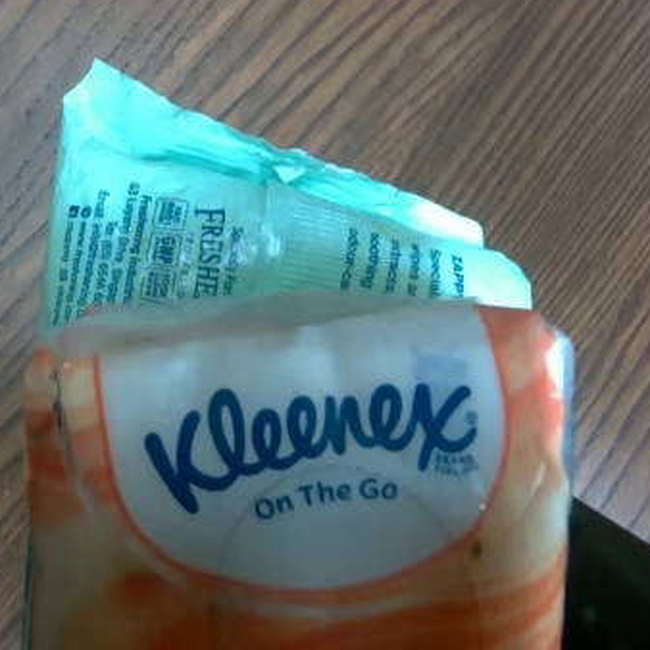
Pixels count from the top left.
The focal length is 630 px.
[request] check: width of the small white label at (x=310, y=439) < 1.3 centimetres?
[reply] No
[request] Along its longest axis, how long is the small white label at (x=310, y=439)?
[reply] 3.6 centimetres end to end.
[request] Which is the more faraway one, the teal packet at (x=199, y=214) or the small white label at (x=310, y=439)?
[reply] The teal packet, it's more distant.
